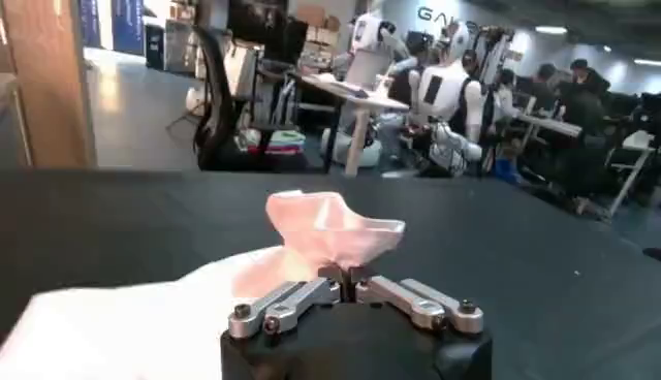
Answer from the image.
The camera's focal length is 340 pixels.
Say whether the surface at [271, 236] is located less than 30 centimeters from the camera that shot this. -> no
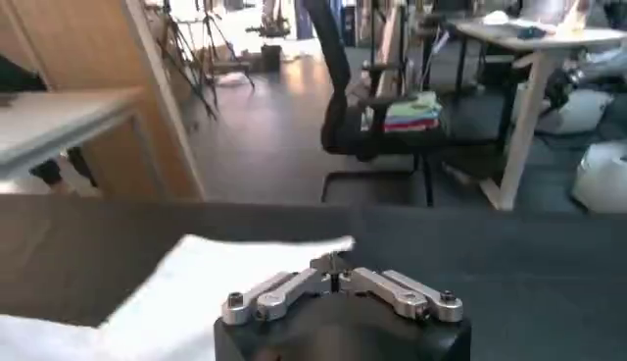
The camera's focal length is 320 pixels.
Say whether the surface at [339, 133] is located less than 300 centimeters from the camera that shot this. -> yes
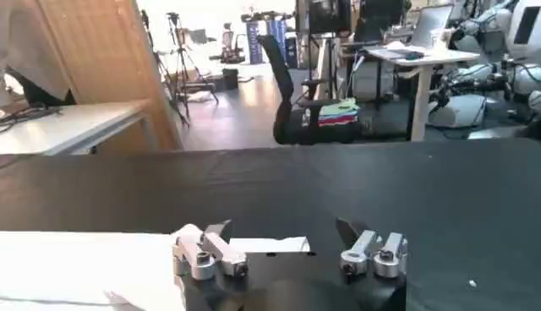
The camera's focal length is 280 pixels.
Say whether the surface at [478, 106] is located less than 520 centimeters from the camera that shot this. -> yes
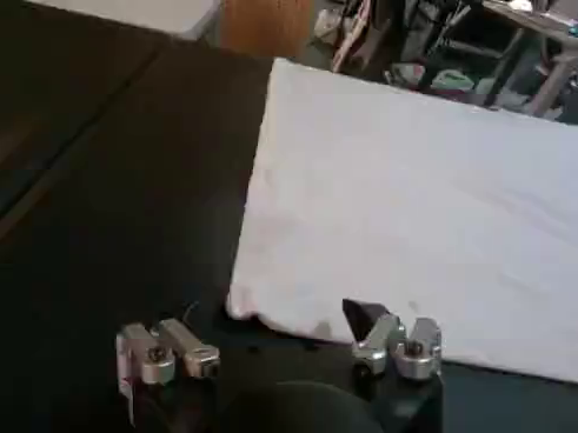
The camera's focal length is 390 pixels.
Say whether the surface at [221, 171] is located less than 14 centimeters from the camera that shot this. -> no
